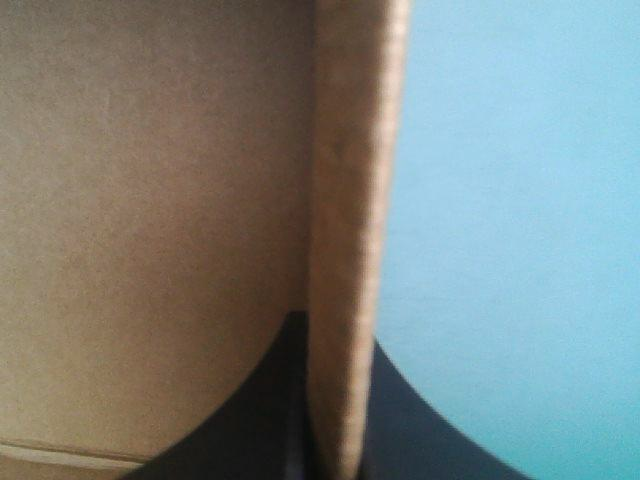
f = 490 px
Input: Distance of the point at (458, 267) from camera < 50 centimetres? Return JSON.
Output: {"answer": true}
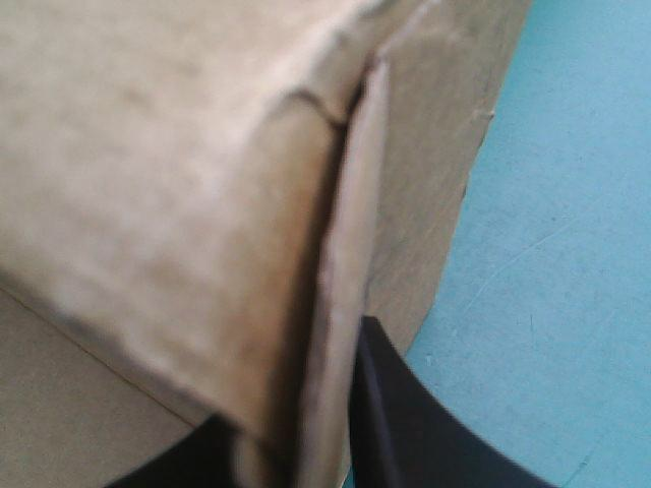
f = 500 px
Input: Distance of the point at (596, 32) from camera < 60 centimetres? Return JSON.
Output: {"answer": true}
